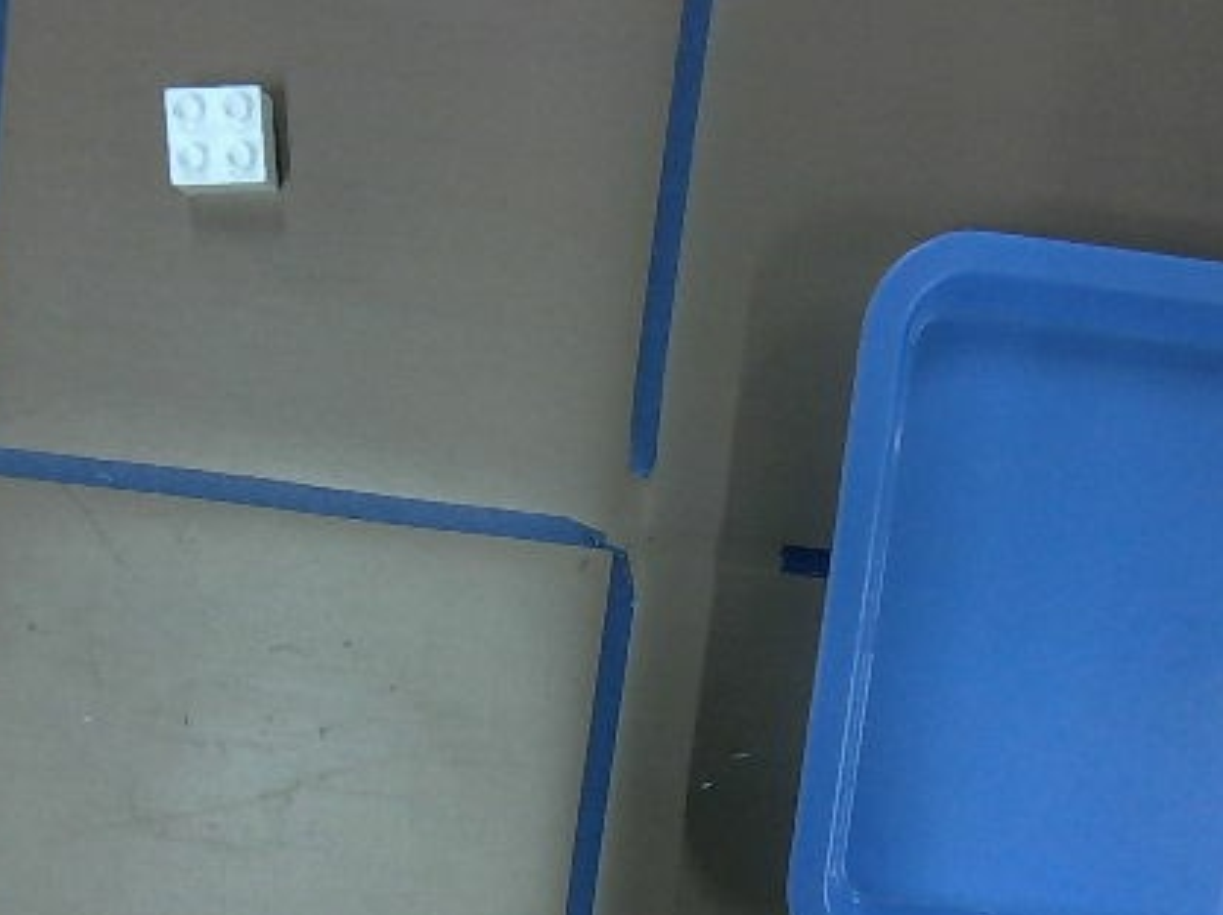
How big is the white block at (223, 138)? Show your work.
True size ≈ 3.7 cm
Endpoints: (167, 142), (273, 135)
Size in pixels = √((273 - 167)² + (142 - 135)²) = 106 px
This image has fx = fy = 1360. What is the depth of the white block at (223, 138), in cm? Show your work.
Depth = focal length × true size / size in pixels = 1360 × 3.7 / 106 = 47.5 cm
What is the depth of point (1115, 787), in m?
0.51
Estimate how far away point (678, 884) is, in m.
0.51
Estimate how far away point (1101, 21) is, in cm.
48.1
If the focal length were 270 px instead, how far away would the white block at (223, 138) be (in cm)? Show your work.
Depth = focal length × true size / size in pixels = 270 × 3.7 / 106 = 9.4 cm
